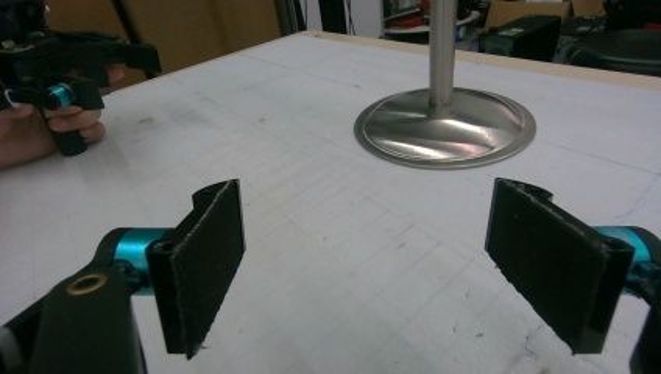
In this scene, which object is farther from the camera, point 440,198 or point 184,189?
point 184,189

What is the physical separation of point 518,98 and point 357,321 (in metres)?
0.266

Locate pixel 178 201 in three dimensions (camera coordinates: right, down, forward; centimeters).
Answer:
(-11.5, 1.2, 25.5)

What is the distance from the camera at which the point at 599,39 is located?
988 millimetres

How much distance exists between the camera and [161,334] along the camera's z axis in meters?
0.164

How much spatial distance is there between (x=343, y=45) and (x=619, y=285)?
0.542 m

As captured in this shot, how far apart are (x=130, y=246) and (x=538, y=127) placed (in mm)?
291

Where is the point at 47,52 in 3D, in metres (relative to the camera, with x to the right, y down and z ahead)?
(-0.250, -0.119, 0.298)

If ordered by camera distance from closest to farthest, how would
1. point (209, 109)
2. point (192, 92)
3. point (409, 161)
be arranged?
1. point (409, 161)
2. point (209, 109)
3. point (192, 92)

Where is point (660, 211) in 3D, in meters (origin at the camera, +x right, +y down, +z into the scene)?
(0.178, 0.013, 0.182)

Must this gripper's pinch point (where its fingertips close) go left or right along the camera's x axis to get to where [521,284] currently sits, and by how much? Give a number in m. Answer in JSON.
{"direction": "right", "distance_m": 0.041}

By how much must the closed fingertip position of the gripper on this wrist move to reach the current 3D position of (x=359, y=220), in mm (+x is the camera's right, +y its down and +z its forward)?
(9, 14, 98)

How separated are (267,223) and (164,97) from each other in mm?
345

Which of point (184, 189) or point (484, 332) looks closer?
point (484, 332)

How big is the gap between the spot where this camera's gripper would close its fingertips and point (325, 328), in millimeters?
73

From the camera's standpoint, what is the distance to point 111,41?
0.327 m

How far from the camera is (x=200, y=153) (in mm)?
313

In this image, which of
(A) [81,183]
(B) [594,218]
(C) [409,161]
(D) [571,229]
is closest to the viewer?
(D) [571,229]

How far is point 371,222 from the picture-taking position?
20.7 centimetres

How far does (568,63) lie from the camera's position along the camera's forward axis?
1.008 metres

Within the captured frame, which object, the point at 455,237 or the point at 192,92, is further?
the point at 192,92

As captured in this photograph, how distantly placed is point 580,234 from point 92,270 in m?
0.097

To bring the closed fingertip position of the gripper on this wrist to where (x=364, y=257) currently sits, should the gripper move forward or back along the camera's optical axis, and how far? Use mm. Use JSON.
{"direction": "forward", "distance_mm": 73}

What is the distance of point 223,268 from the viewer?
3.39 inches

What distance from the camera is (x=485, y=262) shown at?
0.171 m

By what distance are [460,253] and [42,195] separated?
341mm

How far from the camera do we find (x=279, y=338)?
0.154 meters
